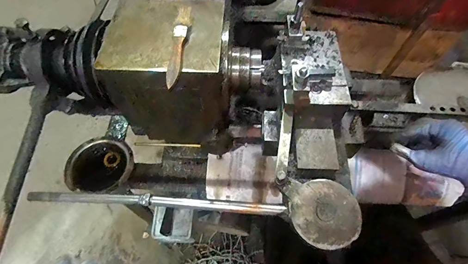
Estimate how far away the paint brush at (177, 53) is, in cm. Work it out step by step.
Opposite edges: (185, 6), (171, 88)
True span parallel to the image plane ≈ 11.8 cm
Span in pixels = √((185 - 171)² + (88 - 6)²) = 83 px
Focal length ≈ 270 px
Depth = focal length × true span / span in pixels = 270 × 11.8 / 83 = 38.4 cm
